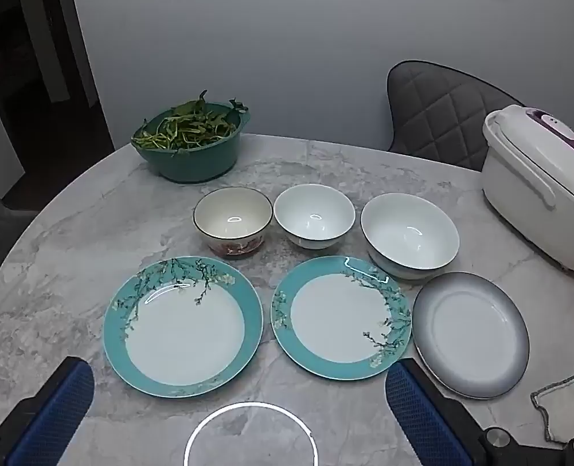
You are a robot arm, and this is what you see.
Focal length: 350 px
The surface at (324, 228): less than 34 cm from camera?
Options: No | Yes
No
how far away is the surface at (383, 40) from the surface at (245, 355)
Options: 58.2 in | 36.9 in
36.9 in
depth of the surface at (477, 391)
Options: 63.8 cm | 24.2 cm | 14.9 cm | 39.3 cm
39.3 cm
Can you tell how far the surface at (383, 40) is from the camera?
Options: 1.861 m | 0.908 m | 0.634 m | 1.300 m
0.908 m
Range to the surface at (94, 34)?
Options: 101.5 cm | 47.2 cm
101.5 cm
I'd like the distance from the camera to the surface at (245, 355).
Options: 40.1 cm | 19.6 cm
40.1 cm
